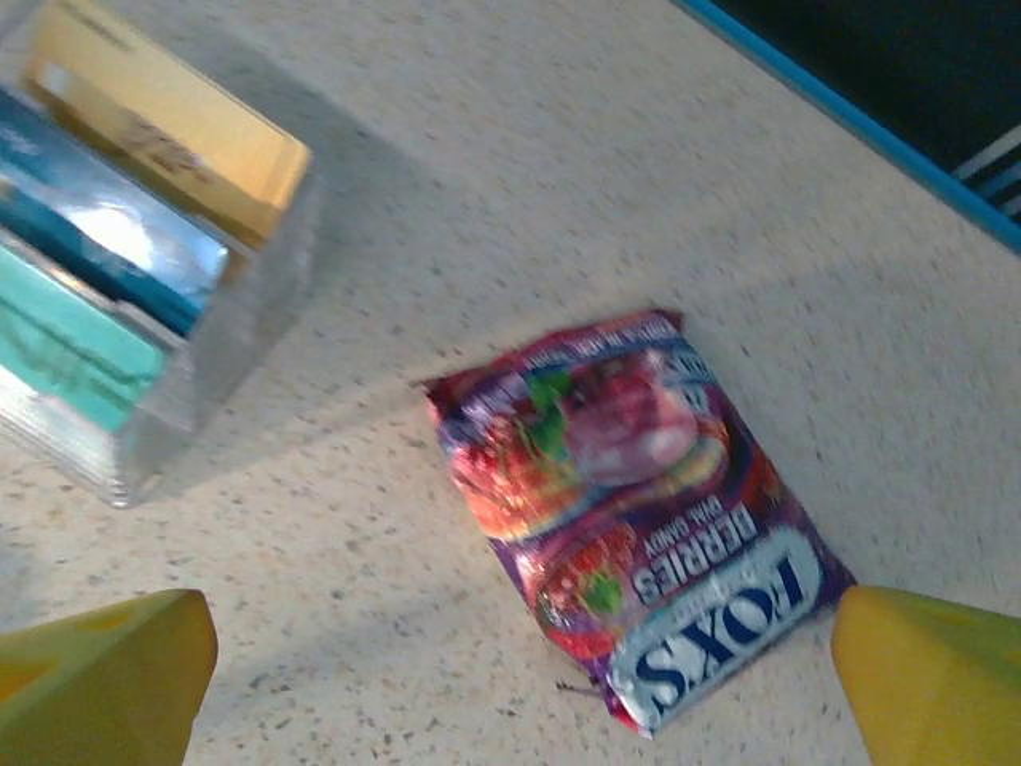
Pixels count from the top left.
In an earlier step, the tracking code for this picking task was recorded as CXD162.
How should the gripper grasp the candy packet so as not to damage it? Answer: Gently, across its sides, without crushing it.
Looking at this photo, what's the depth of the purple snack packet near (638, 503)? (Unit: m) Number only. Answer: 0.212
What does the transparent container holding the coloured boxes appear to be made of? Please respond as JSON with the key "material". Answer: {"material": "clear plastic"}
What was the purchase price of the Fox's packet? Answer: The photo cannot show its price.
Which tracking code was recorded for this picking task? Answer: CXD162
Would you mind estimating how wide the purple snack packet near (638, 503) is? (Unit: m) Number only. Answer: 0.105
